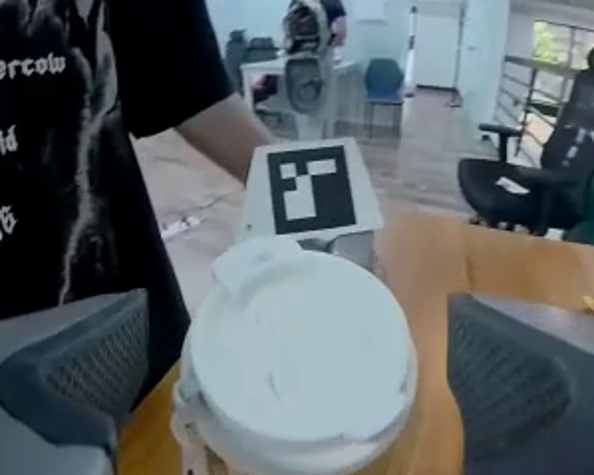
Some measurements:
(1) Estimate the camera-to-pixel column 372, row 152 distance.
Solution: 270 cm
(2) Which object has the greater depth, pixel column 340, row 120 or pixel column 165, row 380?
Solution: Pixel column 340, row 120
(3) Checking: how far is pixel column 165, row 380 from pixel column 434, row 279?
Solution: 33 cm
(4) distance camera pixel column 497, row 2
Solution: 213 cm
